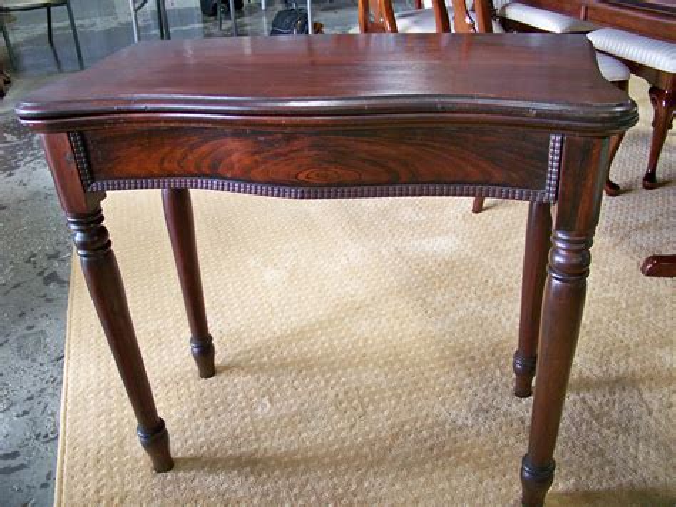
Query: Looking at this photo, what's the depth of the wooden table top?
(A) 139 centimeters (B) 92 centimeters (C) 60 centimeters
Result: (A) 139 centimeters
Query: For the surface at (x=258, y=389) and the table apron, whose distance to the camera is larger?
(A) the table apron (B) the surface at (x=258, y=389)
Result: (B) the surface at (x=258, y=389)
Query: State how much farther from the camera the surface at (x=618, y=383) is than the surface at (x=529, y=177).
(A) 35 centimeters (B) 21 centimeters (C) 61 centimeters
Result: (C) 61 centimeters
Query: Is the beaded molding trim near (x=331, y=193) out past 60 centimeters from the camera?
(A) Yes (B) No
Result: (A) Yes
